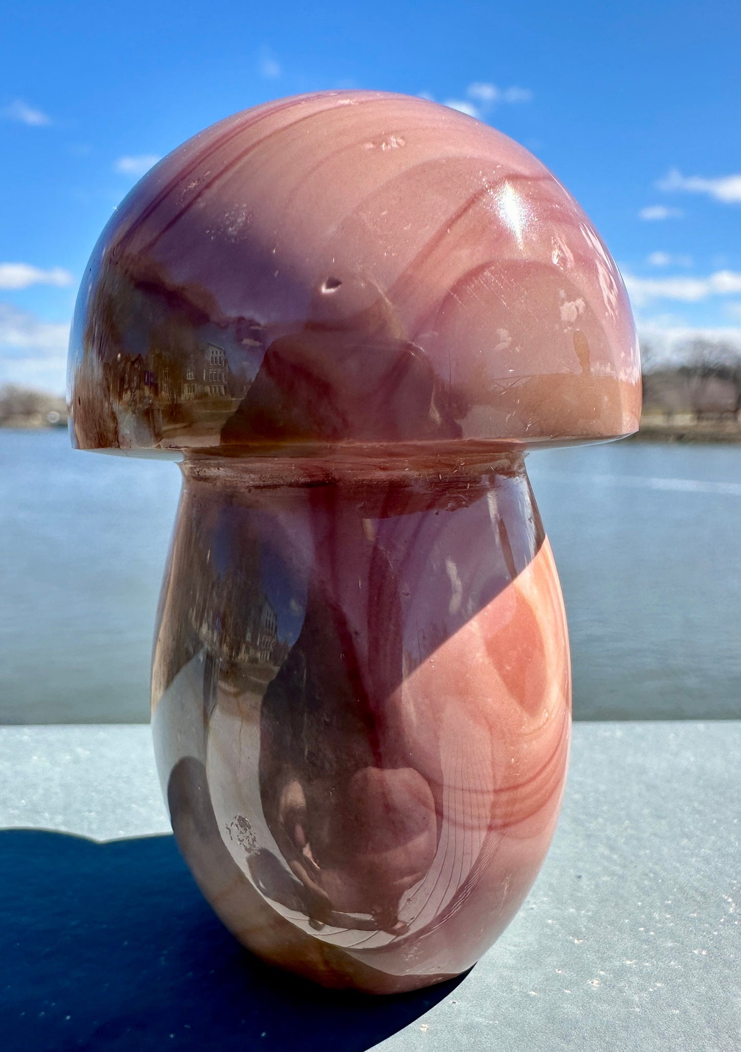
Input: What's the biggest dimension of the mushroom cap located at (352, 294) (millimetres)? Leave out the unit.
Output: 66
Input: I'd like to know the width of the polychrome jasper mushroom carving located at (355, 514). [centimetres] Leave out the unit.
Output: 7.1
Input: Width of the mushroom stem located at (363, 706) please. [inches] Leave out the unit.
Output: 2.1
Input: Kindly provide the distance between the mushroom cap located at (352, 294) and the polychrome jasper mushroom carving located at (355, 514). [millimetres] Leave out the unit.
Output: 29
